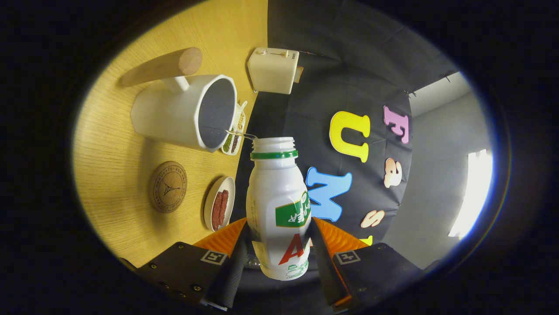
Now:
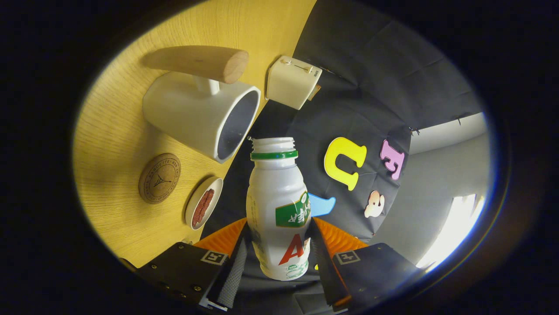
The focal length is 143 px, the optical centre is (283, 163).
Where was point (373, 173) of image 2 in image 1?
[382, 141]
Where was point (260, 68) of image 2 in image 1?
[238, 64]
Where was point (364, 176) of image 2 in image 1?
[374, 145]
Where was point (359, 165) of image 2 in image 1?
[366, 135]
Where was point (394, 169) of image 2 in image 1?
[401, 132]
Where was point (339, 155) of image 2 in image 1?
[343, 129]
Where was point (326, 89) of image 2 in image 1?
[311, 69]
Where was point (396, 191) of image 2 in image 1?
[410, 155]
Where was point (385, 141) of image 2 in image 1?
[385, 107]
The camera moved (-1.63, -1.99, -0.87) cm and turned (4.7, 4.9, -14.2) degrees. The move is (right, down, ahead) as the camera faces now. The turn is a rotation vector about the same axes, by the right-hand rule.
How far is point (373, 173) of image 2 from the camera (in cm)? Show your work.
Same point in image 1: (382, 141)
Lens distortion: too large to triangulate
Depth by eye ≈ 98.0 cm
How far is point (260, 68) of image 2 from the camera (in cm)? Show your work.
Same point in image 1: (238, 64)
Lens distortion: too large to triangulate
Depth by eye ≈ 35.9 cm
